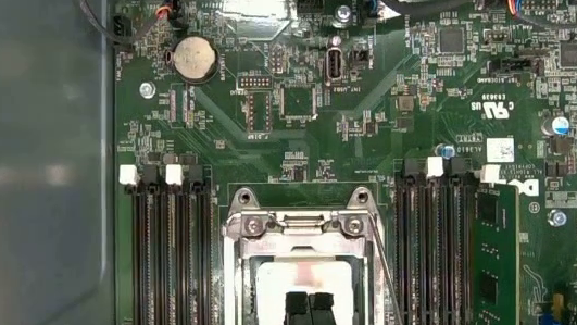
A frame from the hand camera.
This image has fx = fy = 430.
**Question:** Would you mind estimating how wide the round coin cell battery is (centimetres)? Just the number.
**Answer:** 2

**Question:** need distance the round coin cell battery at x=192, y=59 to the cpu cover at x=300, y=227
Measure in centimetres. Just the number.
**Answer:** 9

**Question:** How far off is the round coin cell battery from whoever took this picture (centimetres)? Just the number.
**Answer:** 20

